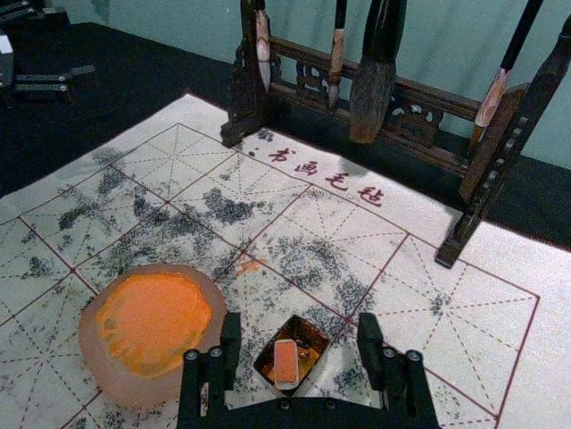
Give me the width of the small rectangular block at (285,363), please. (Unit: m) To grasp the small rectangular block at (285,363), the gripper must open about 0.011 m.
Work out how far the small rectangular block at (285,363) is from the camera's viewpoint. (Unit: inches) Measured from the camera, the small rectangular block at (285,363) is 6.2 in away.
